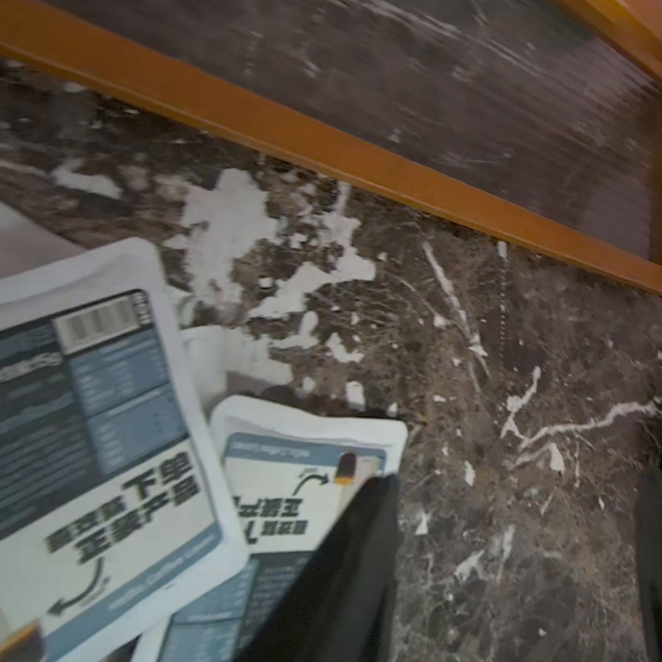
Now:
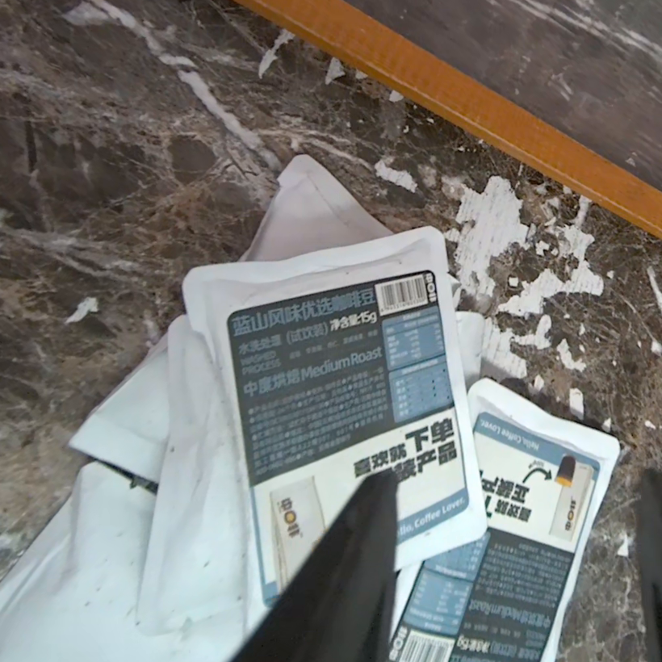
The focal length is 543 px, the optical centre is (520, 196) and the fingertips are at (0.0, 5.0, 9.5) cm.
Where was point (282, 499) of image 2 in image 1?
out of view
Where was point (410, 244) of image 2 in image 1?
[106, 262]
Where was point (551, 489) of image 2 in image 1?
[330, 492]
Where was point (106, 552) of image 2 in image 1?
out of view
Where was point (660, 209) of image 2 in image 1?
[427, 184]
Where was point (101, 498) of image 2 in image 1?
out of view
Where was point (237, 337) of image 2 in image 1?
out of view
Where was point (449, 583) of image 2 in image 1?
[208, 629]
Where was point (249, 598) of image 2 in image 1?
out of view
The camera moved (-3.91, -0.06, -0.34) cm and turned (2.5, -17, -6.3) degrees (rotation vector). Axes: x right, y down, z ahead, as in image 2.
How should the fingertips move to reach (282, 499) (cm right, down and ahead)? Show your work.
In image 1: out of view, so can't triangulate
Depth by eye ≈ 18.7 cm
Right of the camera ≈ -8.2 cm
Down from the camera ≈ 9.8 cm
Offset = (right, down, depth) − fingertips = (-8.2, 9.8, 18.7) − (0.0, 5.0, 9.5) = (-8.2, 4.8, 9.2) cm
Between the fingers? no
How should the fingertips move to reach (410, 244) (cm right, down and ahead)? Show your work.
In image 1: (106, 262)
Lens distortion: small
Without the rotation = (106, 262) rotated by (-2.5, 17, 6.3) degrees = (313, 243)
Disparity in x = 313 − 410 = -97 px
Pixels from centre = 313 − 520 = -207 px
Depth = (focal length × move right − pixels from centre × move ahead) ÷ disparity = (543 × (-3.91) − (-207) × (-0.34)) ÷ (-97) = (-2123.13 − 70.38) ÷ (-97) = -2193.51 ÷ (-97) = 22.6 cm
Right of the camera = (x − centre x) × depth ÷ focal length = (410 − 520) × 22.6 ÷ 543 = -4.6 cm
Down from the camera = (y − centre y) × depth ÷ focal length = (244 − 196) × 22.6 ÷ 543 = 2.0 cm
Offset = (right, down, depth) − fingertips = (-4.6, 2.0, 22.6) − (0.0, 5.0, 9.5) = (-4.6, -3.0, 13.1) cm
Between the fingers? no
